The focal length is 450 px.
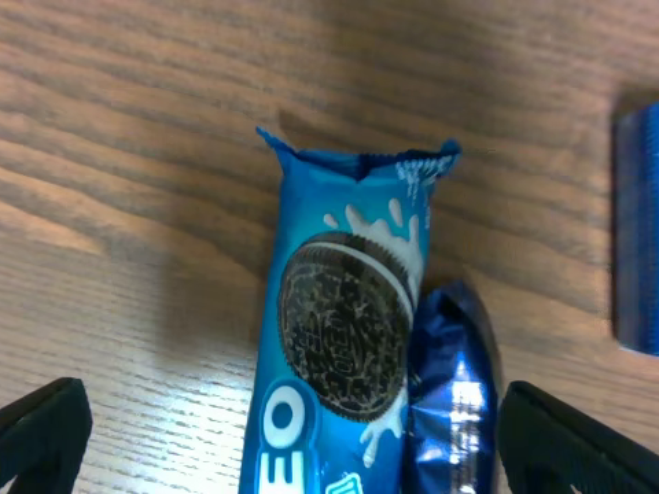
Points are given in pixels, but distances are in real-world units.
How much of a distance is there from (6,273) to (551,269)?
7.47 inches

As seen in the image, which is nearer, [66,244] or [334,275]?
[334,275]

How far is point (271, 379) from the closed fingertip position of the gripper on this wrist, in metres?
0.022

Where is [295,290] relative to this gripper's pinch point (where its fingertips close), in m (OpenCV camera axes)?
(0.000, -0.023, 0.019)

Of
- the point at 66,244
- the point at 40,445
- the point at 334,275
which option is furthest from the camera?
the point at 66,244

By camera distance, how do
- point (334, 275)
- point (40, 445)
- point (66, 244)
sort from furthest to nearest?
1. point (66, 244)
2. point (334, 275)
3. point (40, 445)

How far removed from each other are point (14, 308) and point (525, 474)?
16.1 centimetres

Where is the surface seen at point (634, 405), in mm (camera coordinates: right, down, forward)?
(104, 54, 161)

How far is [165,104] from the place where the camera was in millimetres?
151

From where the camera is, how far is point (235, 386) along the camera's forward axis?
5.96 inches

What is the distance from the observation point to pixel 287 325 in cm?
11.4

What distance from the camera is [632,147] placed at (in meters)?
0.151

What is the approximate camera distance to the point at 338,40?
0.510ft

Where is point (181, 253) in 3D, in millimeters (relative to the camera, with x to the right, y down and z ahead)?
(-51, 2, 151)

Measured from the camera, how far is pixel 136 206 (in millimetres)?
150

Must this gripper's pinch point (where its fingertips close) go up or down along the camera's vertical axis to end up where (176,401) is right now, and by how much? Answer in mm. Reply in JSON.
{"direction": "down", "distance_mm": 20}

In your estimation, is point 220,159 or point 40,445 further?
point 220,159

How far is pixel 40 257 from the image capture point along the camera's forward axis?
0.148 metres

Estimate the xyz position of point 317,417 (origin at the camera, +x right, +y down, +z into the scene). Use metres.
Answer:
(-0.003, 0.043, 0.111)

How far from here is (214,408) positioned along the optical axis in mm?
151

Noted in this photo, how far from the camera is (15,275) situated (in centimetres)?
14.7

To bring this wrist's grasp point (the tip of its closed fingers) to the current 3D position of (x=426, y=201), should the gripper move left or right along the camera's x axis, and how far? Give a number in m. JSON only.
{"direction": "right", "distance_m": 0.035}

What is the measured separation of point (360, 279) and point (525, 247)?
7.6 centimetres

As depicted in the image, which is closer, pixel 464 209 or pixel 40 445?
pixel 40 445

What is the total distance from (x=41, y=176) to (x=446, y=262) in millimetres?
144

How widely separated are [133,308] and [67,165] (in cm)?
5.5

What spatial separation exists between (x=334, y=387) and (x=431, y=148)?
0.089 metres
